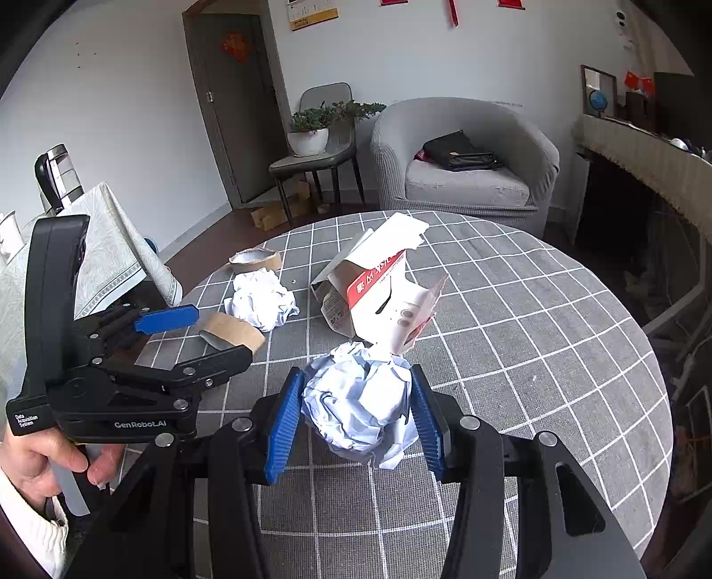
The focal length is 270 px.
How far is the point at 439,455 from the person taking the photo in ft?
0.217

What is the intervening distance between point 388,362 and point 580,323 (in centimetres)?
18.1

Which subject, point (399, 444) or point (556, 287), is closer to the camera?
point (399, 444)

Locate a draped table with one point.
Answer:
(103,254)

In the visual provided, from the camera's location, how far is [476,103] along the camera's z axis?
999mm

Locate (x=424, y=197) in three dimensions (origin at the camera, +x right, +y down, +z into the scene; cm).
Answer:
(24.9, -36.9, 91.2)

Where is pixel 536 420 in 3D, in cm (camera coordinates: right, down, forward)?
(10.8, 7.1, 12.5)

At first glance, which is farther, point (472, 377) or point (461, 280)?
point (461, 280)

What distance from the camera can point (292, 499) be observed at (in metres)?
0.117

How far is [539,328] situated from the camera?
6.85 inches

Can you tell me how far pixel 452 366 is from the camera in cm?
16.7

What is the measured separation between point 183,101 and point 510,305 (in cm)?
245.9

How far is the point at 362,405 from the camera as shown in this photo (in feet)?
0.322

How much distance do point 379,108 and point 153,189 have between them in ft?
5.332

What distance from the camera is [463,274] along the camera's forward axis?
0.236 metres

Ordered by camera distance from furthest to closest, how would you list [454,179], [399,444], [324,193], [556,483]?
1. [324,193]
2. [454,179]
3. [399,444]
4. [556,483]

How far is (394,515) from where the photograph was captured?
10.5cm

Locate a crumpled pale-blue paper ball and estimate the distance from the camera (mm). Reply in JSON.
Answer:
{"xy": [356, 408], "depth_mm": 99}

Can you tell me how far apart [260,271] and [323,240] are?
11.3 cm
